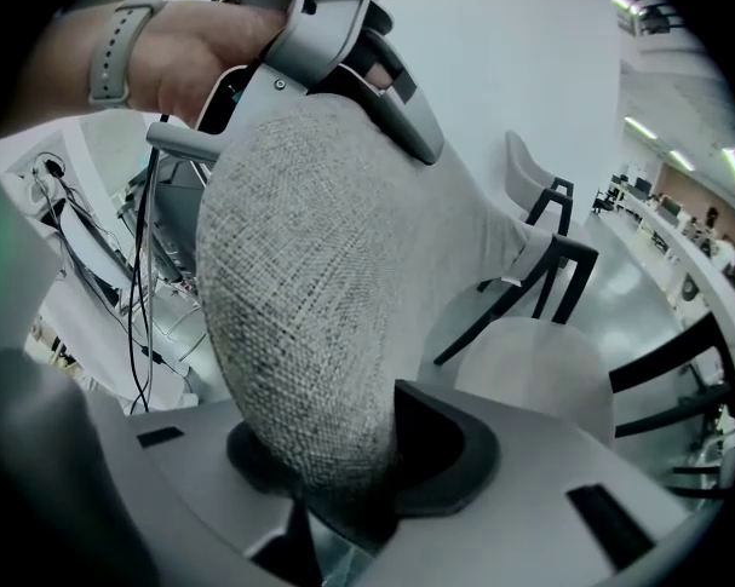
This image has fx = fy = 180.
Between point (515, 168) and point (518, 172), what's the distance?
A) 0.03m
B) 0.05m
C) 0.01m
A)
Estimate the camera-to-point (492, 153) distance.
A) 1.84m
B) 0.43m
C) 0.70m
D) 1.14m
C)
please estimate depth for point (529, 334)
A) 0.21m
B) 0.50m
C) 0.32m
C)
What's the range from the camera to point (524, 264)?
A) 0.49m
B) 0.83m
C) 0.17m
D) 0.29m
D)
